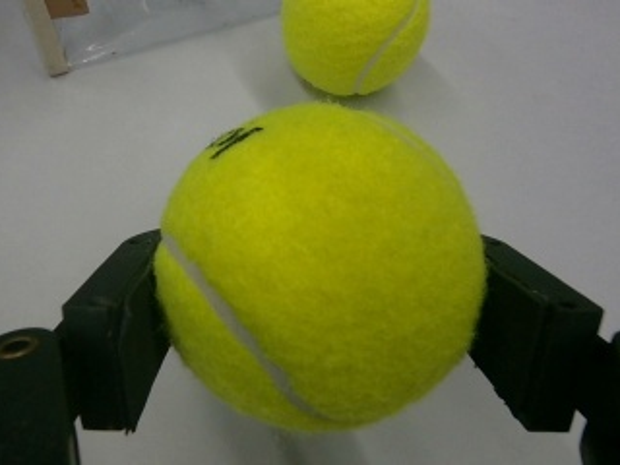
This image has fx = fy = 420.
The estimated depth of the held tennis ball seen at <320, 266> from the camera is 6 centimeters.
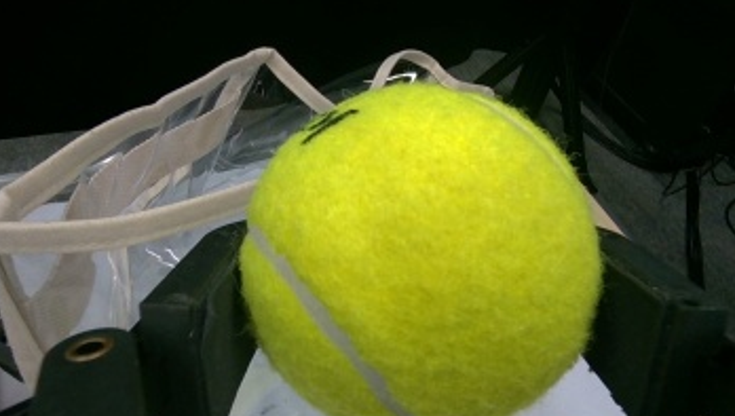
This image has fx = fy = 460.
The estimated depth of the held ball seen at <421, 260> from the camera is 6 centimeters.
